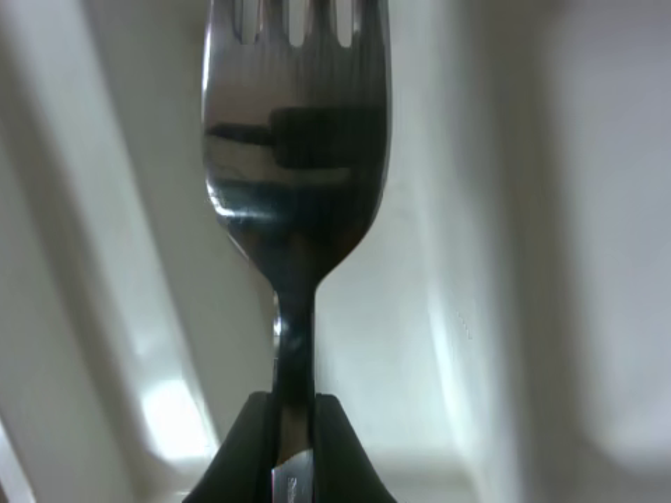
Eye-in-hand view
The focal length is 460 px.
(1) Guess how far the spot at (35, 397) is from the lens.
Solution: 19.8 centimeters
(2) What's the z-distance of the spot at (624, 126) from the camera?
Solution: 16.2 centimeters
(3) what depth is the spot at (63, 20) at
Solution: 17.8 centimeters
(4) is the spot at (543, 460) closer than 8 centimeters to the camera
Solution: No
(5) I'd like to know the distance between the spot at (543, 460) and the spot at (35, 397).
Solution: 22.8 centimeters
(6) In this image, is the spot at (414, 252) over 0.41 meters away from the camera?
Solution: No
